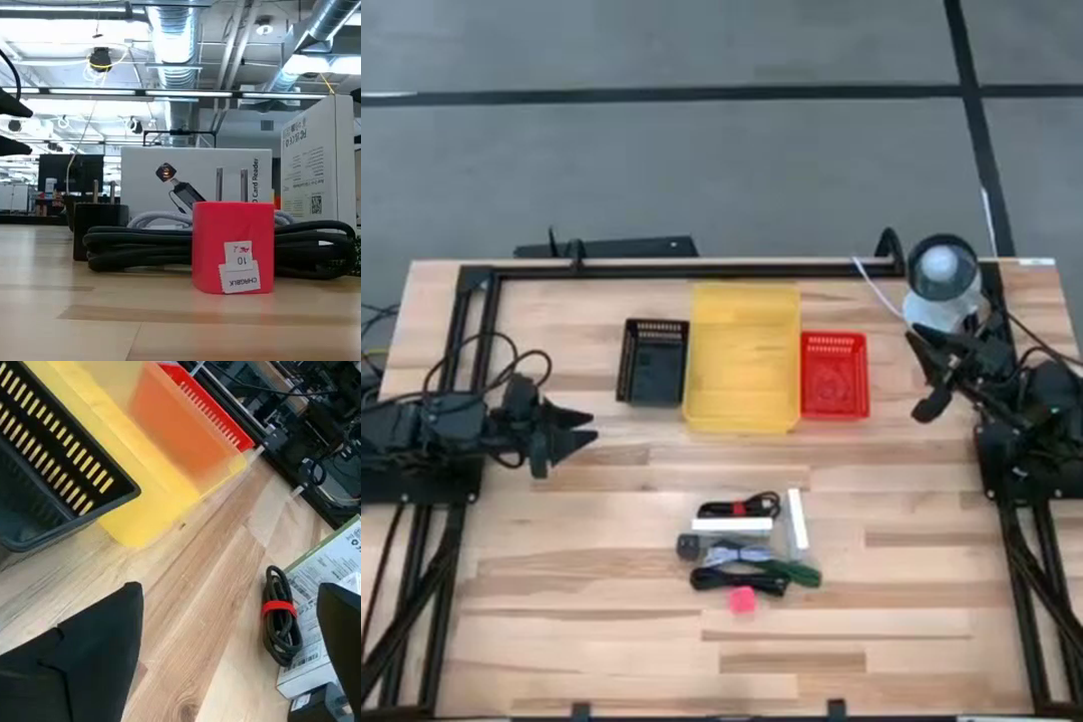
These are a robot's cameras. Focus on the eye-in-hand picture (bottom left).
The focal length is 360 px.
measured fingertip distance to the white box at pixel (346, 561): 0.307 m
